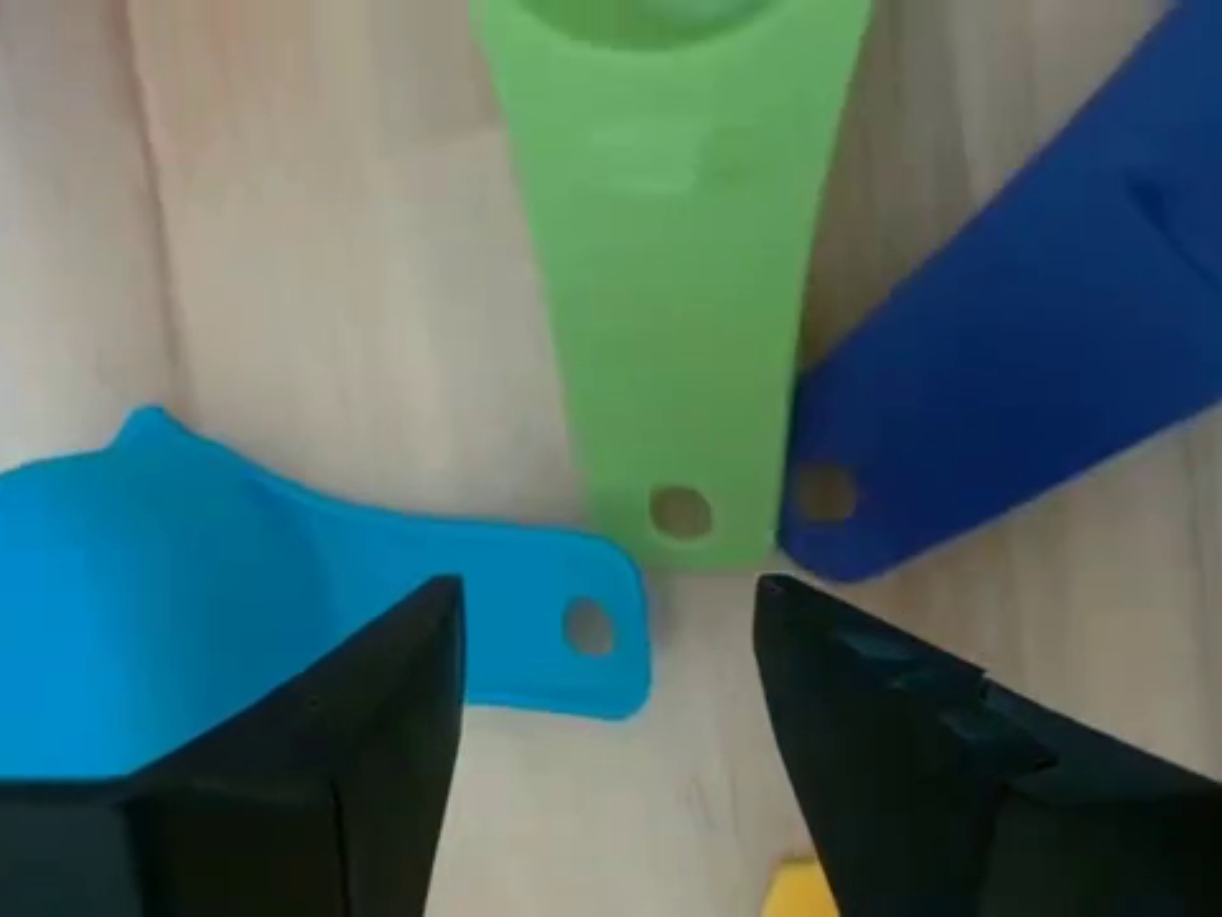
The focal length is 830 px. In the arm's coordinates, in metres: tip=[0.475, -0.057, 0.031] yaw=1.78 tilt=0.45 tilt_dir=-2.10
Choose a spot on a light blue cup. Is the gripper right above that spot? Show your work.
Light blue cup: pixel (138, 576)
Where the gripper would land: (668, 566)
Offset right in the image: about -0.079 m
Offset up in the image: about -0.002 m
Image right, in the arm's axes = (cos(yaw), sin(yaw)) = (cos(1.78), sin(1.78)) = (-0.208, 0.978)
Image up, in the arm's axes = (-sin(yaw), cos(yaw)) = (-0.978, -0.208)
Move = offset right * image right + offset up * image up = -0.079 * (-0.208, 0.978) + (-0.002) * (-0.978, -0.208) = (0.018, -0.077) m
New position = tip + move = (0.475, -0.057) + (0.018, -0.077) = (0.493, -0.134) m
Distance to move = sqrt(0.018^2 + (-0.077)^2) = 0.079 m
Lined up (within 0.02 m)? 0.079 >= 0.02, so no
